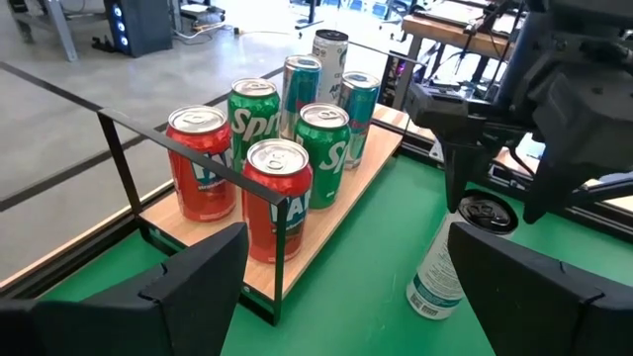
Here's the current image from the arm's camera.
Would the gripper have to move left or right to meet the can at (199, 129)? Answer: left
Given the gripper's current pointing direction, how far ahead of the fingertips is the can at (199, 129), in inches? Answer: 8.4 in
